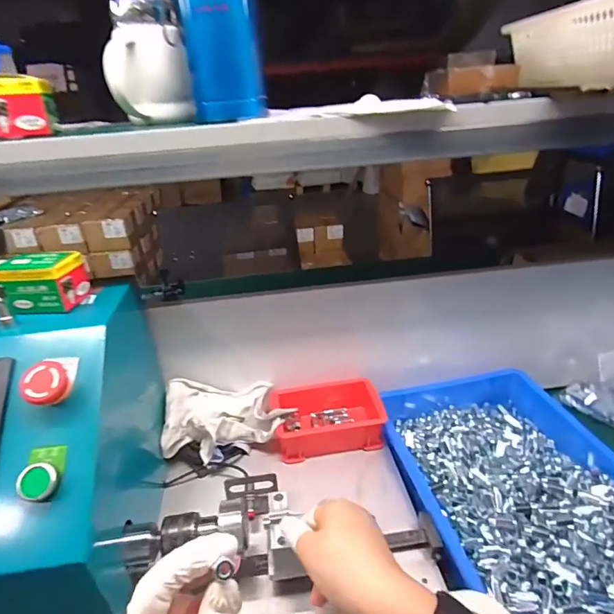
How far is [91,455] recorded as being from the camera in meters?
0.364

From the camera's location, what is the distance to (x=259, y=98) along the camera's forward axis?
0.427 m

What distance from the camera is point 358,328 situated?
72.9cm

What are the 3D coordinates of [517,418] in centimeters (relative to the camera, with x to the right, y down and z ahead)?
(31.7, 16.8, 64.6)

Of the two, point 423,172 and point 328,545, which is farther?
point 423,172

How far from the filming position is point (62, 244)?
194.3cm

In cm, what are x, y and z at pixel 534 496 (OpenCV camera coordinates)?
(26.0, 21.7, 49.1)

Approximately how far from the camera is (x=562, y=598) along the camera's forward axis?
15.96 inches

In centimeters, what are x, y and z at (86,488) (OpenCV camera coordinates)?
(-18.6, 15.3, 35.4)

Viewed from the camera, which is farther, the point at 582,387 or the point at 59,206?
the point at 59,206

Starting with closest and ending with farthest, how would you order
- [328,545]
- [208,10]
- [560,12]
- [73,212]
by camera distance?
[328,545], [208,10], [560,12], [73,212]

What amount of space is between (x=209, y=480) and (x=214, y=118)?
1.447 feet

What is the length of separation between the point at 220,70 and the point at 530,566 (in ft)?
1.892

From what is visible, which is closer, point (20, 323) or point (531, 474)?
point (20, 323)

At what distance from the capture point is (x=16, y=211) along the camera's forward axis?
206.3cm

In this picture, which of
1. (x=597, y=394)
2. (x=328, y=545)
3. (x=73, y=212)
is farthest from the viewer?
(x=73, y=212)

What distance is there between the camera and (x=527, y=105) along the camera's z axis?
1.369 feet

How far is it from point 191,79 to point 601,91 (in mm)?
382

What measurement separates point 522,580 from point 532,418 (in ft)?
0.837

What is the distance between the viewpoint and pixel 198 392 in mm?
617

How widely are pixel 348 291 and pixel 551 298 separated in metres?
0.318

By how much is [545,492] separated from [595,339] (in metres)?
0.284

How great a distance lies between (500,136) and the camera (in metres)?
0.446
